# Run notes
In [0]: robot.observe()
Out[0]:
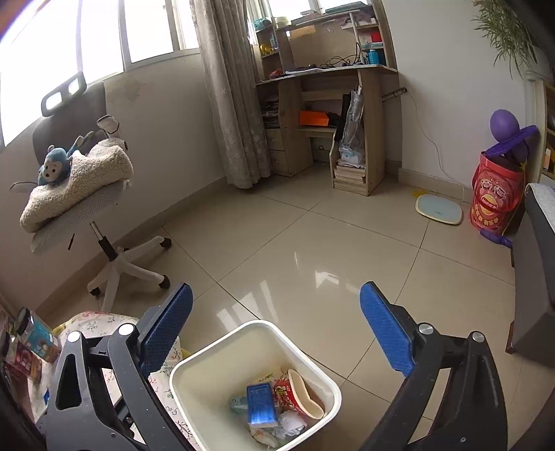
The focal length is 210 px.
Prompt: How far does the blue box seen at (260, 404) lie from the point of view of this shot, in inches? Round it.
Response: 13

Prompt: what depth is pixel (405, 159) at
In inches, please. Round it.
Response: 42

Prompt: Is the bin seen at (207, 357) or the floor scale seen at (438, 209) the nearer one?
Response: bin

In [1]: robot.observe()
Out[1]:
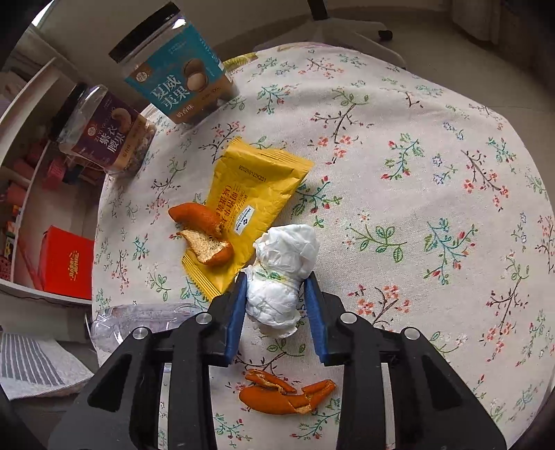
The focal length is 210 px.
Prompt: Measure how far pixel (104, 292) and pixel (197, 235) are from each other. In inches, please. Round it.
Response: 8

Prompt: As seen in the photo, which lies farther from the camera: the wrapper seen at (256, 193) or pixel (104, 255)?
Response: pixel (104, 255)

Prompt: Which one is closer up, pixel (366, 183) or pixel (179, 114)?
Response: pixel (366, 183)

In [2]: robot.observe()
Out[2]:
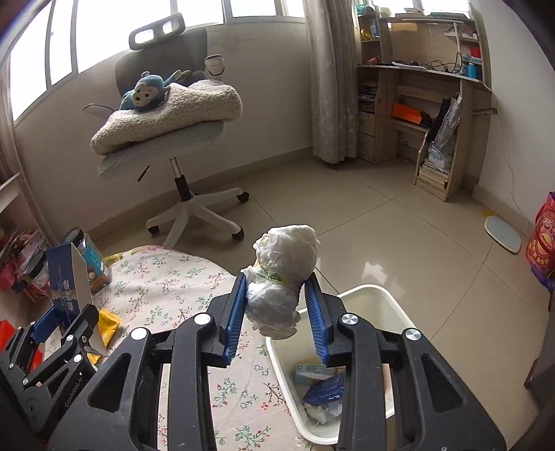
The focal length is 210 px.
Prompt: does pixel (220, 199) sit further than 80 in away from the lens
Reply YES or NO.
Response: NO

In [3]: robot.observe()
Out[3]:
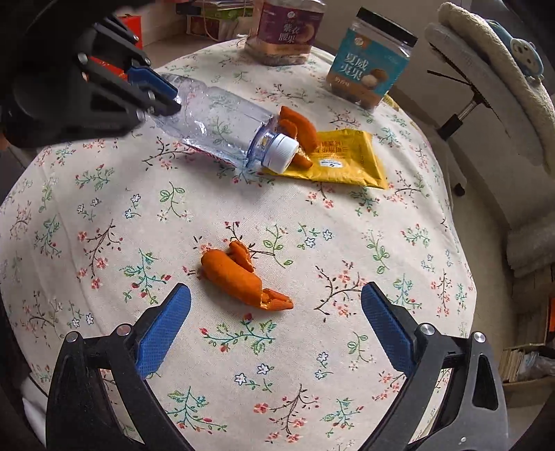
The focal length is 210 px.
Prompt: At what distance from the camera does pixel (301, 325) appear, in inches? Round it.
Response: 6

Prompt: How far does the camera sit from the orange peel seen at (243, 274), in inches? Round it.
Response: 5

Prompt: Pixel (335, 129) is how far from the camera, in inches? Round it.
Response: 9

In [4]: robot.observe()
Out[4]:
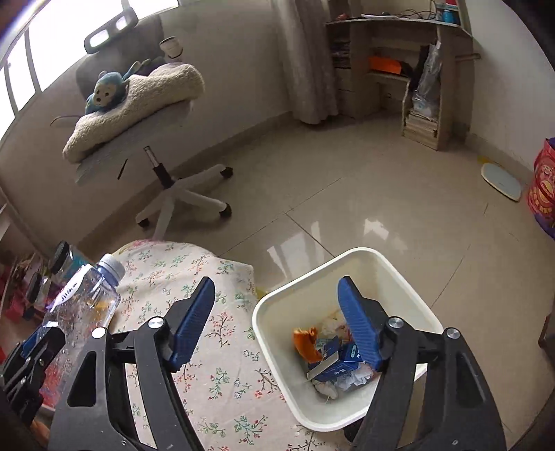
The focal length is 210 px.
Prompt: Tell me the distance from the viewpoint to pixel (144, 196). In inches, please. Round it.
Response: 46

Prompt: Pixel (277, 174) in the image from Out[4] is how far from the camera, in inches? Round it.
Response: 39

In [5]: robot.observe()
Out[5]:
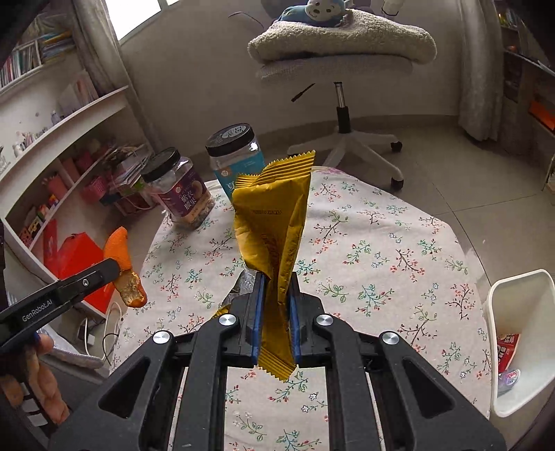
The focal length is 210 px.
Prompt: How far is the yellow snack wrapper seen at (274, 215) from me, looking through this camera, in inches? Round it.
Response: 4

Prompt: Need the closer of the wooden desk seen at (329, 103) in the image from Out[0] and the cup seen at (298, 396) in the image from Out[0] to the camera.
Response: cup

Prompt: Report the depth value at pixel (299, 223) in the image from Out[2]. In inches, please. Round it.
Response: 37

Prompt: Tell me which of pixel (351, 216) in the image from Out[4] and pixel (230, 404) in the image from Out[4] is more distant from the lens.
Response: pixel (351, 216) in the image from Out[4]

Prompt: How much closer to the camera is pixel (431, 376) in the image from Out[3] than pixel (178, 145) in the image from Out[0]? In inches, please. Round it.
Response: 47

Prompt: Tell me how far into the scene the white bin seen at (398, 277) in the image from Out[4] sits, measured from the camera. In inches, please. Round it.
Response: 11

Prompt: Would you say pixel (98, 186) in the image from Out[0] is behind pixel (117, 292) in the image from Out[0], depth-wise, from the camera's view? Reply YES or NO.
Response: NO

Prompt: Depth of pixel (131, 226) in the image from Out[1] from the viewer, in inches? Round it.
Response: 9

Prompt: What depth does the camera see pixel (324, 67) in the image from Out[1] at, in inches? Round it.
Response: 8

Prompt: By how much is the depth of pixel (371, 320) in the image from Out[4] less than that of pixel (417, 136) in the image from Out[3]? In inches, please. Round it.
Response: 9

